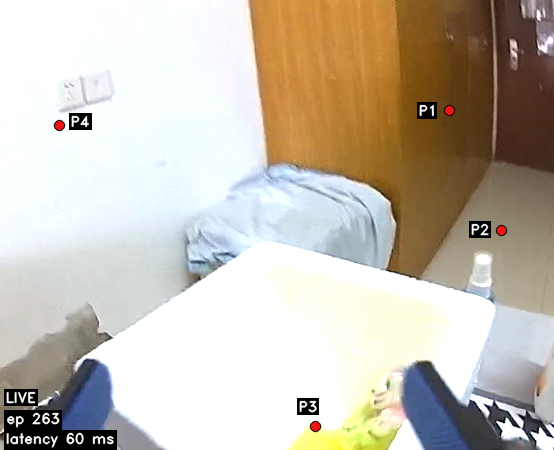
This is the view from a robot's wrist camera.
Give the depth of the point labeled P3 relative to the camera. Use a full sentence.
By my estimate, the point labeled P3 is 297 millimeters from the camera.
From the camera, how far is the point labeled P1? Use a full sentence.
The point labeled P1 appears at a camera distance of 1870 millimeters.
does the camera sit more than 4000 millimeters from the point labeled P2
no
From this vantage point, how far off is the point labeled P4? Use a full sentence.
The point labeled P4 lies at roughly 994 millimeters from the camera.
